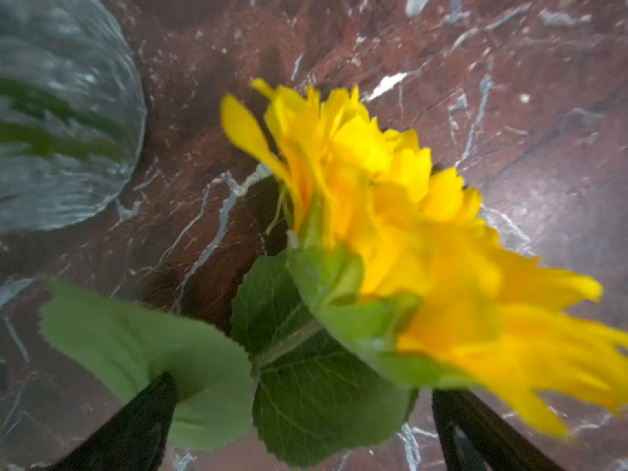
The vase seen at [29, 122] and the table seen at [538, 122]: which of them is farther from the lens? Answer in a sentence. Of the two, the vase seen at [29, 122] and the table seen at [538, 122], the farther is the table.
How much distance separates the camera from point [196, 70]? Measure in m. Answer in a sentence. The distance between the lens and point [196, 70] is 0.092 meters.
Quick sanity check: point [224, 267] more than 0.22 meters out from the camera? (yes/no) no
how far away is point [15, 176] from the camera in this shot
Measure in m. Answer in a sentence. Point [15, 176] is at a depth of 0.063 meters.
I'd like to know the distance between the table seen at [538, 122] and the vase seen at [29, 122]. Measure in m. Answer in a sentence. In the real scene, the table seen at [538, 122] and the vase seen at [29, 122] are separated by 0.149 meters, point to point.
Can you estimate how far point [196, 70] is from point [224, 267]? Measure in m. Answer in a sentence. Measured point to point, point [224, 267] and point [196, 70] are 0.069 meters apart.
